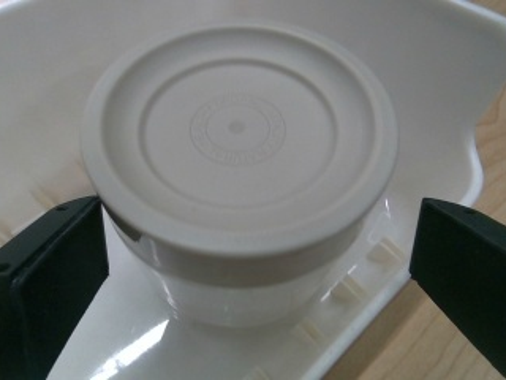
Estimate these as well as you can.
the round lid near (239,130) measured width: 7 cm
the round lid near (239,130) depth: 9 cm
